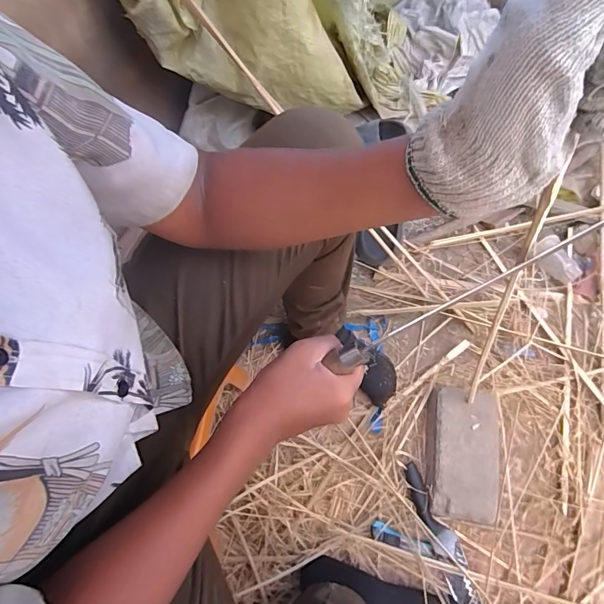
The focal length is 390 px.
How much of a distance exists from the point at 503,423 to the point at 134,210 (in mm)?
718

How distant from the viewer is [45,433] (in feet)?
0.728

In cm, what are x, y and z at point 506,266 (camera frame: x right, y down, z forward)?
(44.4, -7.6, 85.4)

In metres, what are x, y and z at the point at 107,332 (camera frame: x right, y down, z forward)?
(-0.121, 0.019, 0.242)

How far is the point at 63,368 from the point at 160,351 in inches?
7.62

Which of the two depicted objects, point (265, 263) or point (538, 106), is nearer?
point (538, 106)

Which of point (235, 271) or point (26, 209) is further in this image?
point (235, 271)

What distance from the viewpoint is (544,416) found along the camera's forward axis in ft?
2.394

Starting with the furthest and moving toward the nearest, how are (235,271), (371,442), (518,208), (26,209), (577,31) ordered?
(518,208) → (371,442) → (235,271) → (26,209) → (577,31)

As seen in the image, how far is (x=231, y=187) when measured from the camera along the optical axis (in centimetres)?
31.4

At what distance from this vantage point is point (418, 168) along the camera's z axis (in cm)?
23.0

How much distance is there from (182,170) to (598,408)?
81.3 cm

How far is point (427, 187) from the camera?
23.3cm

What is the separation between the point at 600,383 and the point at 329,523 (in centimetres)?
56.0

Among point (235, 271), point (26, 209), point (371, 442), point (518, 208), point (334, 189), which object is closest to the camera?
point (26, 209)

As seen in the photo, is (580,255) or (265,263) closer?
(265,263)

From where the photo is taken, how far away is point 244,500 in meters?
0.635

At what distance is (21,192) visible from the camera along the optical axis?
0.720 ft

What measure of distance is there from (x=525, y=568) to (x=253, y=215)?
2.320ft

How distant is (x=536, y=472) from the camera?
69.1cm

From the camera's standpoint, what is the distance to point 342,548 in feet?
2.061

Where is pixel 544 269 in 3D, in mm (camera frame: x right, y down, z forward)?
(516, -69, 839)

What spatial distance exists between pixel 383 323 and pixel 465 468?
0.295 meters
